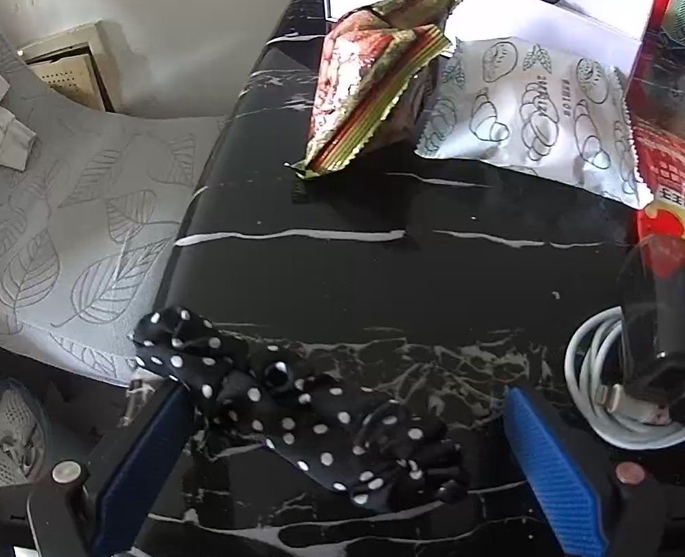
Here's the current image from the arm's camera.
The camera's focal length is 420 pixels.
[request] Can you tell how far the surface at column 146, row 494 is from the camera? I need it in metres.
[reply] 0.080 m
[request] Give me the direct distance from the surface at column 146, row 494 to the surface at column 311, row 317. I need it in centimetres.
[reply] 8.1 cm
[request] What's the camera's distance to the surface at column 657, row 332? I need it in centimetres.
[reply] 8.8 cm
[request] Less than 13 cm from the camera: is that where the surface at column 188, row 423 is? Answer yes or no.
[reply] yes
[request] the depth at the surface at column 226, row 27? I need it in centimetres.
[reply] 63.7 cm
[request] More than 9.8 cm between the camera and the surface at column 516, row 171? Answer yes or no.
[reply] yes
